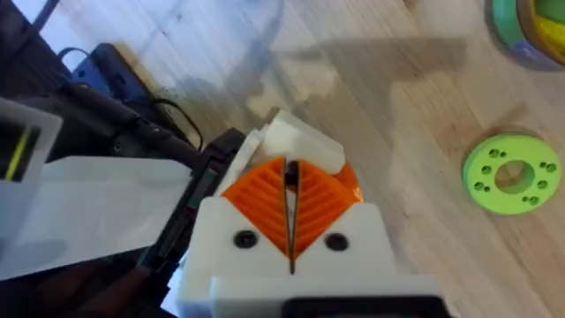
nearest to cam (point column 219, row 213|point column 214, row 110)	point column 219, row 213
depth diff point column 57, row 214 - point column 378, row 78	-20.3 cm
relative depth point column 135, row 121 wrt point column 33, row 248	7.7 cm
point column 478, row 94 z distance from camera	33.9 cm
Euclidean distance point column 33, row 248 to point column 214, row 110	26.5 cm
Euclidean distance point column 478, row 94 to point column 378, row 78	10.4 cm
